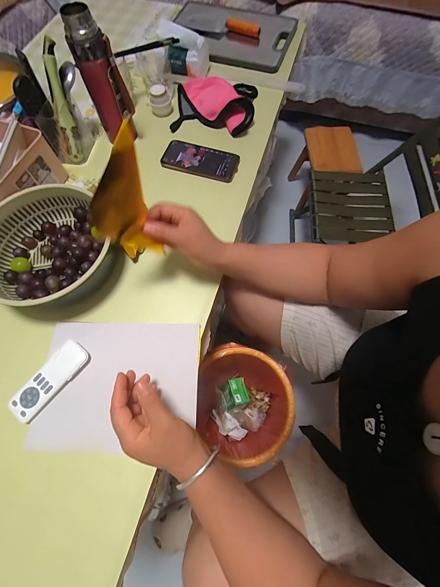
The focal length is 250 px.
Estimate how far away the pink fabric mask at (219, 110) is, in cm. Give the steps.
Opposite edges: (177, 96), (257, 96)
Physical size across the view ≈ 19.2 cm
Size in pixels = 257 - 177 = 80 px
Depth = focal length · physical size / size in pixels = 250 · 19.2 / 80 = 60.0 cm
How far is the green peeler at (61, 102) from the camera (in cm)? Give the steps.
Opposite edges: (48, 36), (74, 164)
Physical size across the view ≈ 26.3 cm
Size in pixels = √((74 - 48)² + (164 - 36)²) = 131 px
Depth = focal length · physical size / size in pixels = 250 · 26.3 / 131 = 50.2 cm
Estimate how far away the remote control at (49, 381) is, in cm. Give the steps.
Opposite edges: (82, 346), (14, 416)
Physical size across the view ≈ 15.1 cm
Size in pixels = √((82 - 14)² + (416 - 346)²) = 98 px
Depth = focal length · physical size / size in pixels = 250 · 15.1 / 98 = 38.5 cm
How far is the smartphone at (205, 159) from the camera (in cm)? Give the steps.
Opposite edges: (164, 152), (237, 170)
Physical size across the view ≈ 16.8 cm
Size in pixels = √((237 - 164)² + (170 - 152)²) = 75 px
Depth = focal length · physical size / size in pixels = 250 · 16.8 / 75 = 56.0 cm
